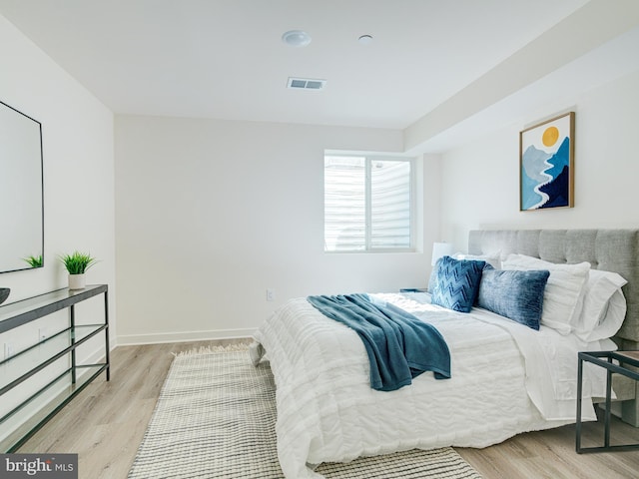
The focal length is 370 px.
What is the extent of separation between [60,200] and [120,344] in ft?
6.08

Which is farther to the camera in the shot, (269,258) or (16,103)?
(269,258)

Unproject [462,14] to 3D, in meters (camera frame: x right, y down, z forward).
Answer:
(0.86, -1.36, 2.25)

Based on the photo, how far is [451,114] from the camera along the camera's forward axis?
3.62m

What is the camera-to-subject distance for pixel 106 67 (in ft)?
9.64

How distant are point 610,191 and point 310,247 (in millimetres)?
2890

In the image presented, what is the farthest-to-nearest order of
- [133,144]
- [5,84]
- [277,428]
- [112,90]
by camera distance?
[133,144], [112,90], [5,84], [277,428]

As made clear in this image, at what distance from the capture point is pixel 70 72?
9.94 ft

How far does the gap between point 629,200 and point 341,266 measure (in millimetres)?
2821

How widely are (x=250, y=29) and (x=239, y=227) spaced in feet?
7.57

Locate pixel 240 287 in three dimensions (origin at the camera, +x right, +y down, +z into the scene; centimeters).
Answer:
(-92, 56, 431)

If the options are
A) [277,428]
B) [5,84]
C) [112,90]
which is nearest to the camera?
[277,428]

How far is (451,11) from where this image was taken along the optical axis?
7.30ft

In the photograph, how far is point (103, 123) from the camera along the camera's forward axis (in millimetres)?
3766

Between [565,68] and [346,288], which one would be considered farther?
[346,288]

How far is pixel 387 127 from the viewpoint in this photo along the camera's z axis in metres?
4.63

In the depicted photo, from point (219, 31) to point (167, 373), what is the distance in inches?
107

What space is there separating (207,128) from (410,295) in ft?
9.41

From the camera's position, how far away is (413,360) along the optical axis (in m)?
2.06

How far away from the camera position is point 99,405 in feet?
8.68

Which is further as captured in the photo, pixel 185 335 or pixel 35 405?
pixel 185 335

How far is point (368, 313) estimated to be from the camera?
2490mm

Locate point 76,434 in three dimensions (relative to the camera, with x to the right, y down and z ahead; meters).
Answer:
(-1.47, 1.18, 2.26)
